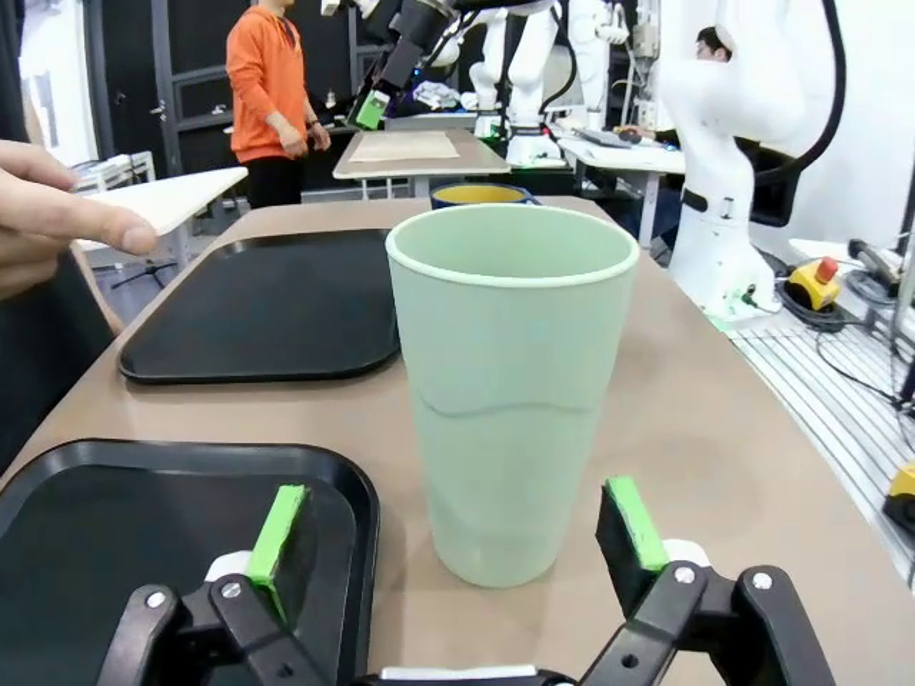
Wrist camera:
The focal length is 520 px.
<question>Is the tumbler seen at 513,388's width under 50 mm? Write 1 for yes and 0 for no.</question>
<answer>0</answer>
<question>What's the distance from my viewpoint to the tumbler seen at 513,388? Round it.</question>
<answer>16 cm</answer>
